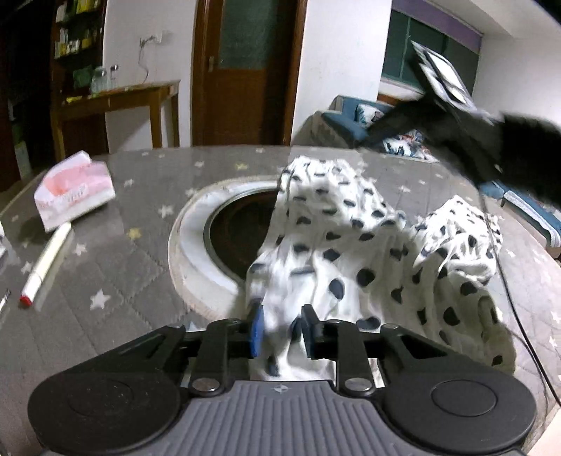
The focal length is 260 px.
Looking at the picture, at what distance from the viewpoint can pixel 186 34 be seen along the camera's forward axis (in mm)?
1418

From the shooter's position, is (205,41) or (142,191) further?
(205,41)

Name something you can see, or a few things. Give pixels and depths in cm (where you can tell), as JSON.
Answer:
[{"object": "red cap", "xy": [26, 301]}, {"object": "pink tissue pack", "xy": [73, 189], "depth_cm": 25.9}, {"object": "grey star-patterned table cover", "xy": [133, 280], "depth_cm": 22.9}, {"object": "black cable", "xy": [518, 321]}]

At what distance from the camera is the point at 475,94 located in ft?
8.19

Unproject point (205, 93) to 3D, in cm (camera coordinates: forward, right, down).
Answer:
(189.4, -64.2, -130.7)

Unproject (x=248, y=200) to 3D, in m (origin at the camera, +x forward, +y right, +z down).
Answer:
(0.374, -0.047, -0.067)

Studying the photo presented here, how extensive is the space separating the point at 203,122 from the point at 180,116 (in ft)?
0.87

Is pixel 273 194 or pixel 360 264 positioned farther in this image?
pixel 273 194

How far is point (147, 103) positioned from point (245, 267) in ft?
4.46

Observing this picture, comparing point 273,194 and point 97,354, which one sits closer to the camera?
point 97,354

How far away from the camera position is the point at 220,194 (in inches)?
14.94

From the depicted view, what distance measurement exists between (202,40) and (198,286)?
212.0 cm

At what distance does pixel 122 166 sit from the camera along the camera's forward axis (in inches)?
17.78

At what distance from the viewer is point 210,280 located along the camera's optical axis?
0.25 m

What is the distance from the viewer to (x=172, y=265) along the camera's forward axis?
0.25 metres

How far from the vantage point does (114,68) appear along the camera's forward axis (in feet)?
4.01

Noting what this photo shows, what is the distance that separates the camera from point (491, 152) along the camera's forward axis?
0.20 meters

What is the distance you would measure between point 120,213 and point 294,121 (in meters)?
2.07
